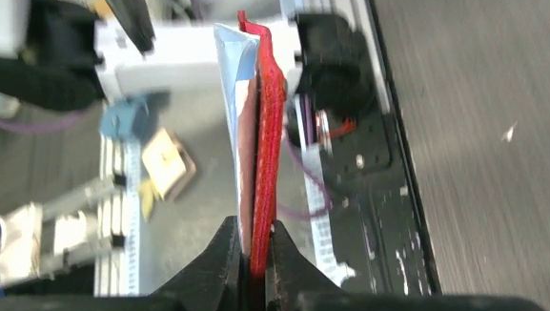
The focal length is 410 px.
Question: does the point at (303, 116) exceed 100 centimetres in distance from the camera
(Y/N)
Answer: N

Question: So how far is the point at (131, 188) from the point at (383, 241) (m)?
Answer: About 0.483 metres, straight-line.

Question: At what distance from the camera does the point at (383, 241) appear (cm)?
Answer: Roughly 46.5 centimetres from the viewpoint.

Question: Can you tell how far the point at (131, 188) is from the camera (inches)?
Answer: Depth: 29.5 inches.

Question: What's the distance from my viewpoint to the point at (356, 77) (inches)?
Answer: The camera is 17.6 inches from the point at (356, 77).

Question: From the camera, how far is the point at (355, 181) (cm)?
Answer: Estimated at 50.5 centimetres.

